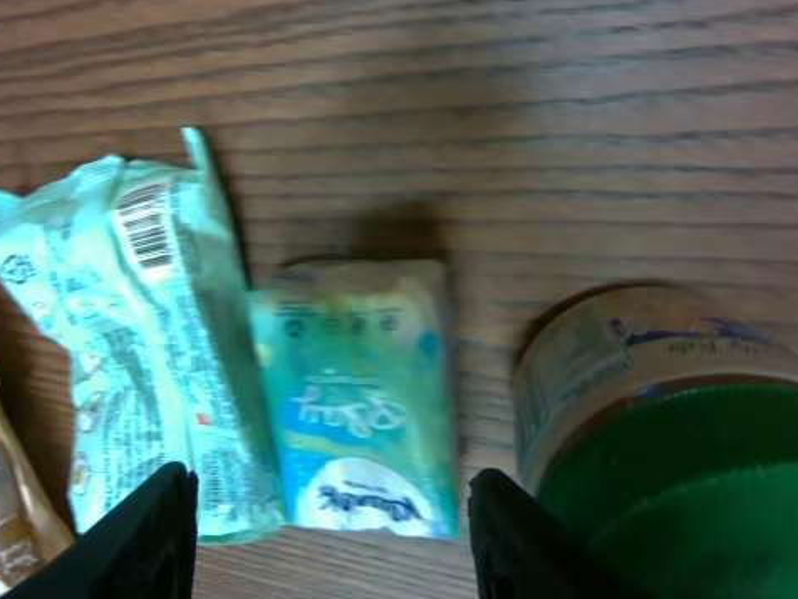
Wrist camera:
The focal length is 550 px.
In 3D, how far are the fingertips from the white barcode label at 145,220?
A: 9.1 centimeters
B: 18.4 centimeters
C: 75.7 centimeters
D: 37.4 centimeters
A

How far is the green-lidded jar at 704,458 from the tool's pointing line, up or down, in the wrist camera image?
Up by 1.8 centimeters.

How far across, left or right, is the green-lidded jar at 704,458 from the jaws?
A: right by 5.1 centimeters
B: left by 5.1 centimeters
A

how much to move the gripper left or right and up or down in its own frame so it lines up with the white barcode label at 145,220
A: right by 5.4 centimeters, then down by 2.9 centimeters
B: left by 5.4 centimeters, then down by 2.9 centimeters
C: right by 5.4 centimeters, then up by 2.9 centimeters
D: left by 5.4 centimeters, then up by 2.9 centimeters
D

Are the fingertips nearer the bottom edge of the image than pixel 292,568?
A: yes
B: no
B

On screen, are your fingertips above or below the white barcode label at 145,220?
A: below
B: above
A

